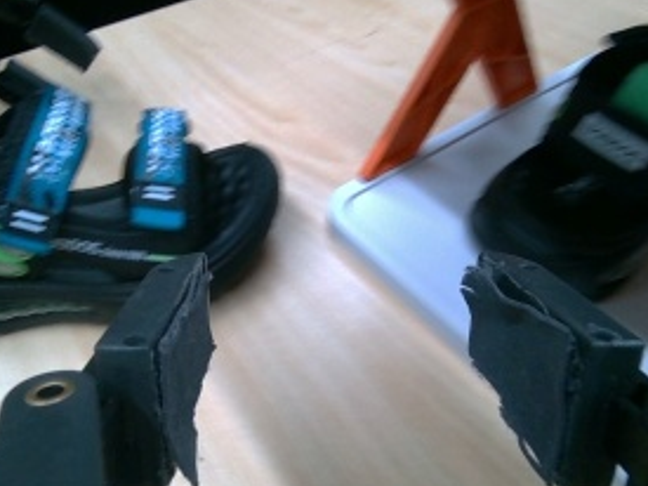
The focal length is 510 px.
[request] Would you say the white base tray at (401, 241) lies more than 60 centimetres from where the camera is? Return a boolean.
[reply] false
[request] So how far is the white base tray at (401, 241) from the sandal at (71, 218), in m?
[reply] About 0.148 metres apart.
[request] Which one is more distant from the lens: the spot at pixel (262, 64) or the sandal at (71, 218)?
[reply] That's the spot at pixel (262, 64).
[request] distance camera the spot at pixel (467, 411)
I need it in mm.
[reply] The camera is 201 millimetres from the spot at pixel (467, 411).
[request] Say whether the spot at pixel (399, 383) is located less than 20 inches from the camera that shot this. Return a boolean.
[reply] true
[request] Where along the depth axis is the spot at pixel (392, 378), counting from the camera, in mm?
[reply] Estimated at 211 millimetres.
